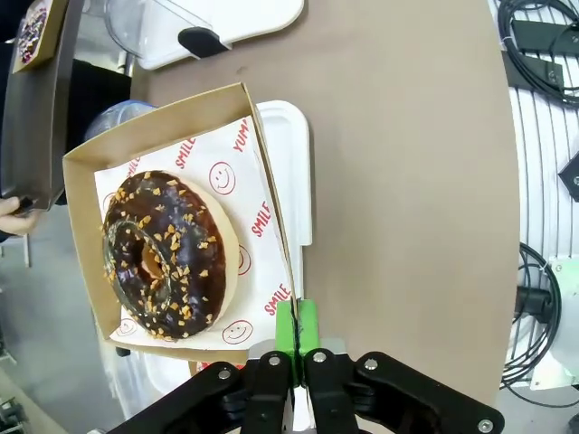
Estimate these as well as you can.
> How far is pixel 327,226 from me, looking through this camera?
Roughly 15.7 inches.
> Where along the depth axis is pixel 354,111, counting from the camera?
About 15.0 inches from the camera.
> What distance separates pixel 38,43 from the camera?
The camera is 12.2 inches from pixel 38,43.
> Please report the distance between the lens and pixel 497,54.
Depth: 12.2 inches.
> How far from the camera would you say pixel 510,163 is?
Maybe 12.4 inches.
> What depth does the camera see pixel 342,212 at?
15.4 inches or so.
> Range to pixel 309,281?
About 16.1 inches.
